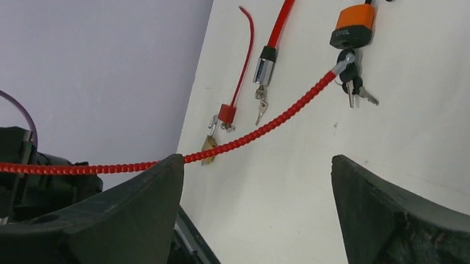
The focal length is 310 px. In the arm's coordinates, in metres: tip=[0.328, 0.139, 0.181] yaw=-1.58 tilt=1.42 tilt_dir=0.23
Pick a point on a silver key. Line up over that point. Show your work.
Silver key: pixel (363, 94)
Spot straight below the gripper: (455, 195)
Error right in the image ≈ -0.062 m
Error up in the image ≈ 0.114 m
Image right, in the arm's axes = (cos(yaw), sin(yaw)) = (cos(-1.58), sin(-1.58)) = (-0.009, -1.000)
Image up, in the arm's axes = (-sin(yaw), cos(yaw)) = (1.000, -0.009)
Move = error right * image right + error up * image up = -0.062 * (-0.009, -1.000) + 0.114 * (1.000, -0.009) = (0.115, 0.061) m
Goal = tip + move = (0.328, 0.139) + (0.115, 0.061) = (0.443, 0.200) m
Distance to move = sqrt(0.115^2 + 0.061^2) = 0.130 m
Lined up before the move (within 0.02 m)? 0.130 >= 0.02, so no
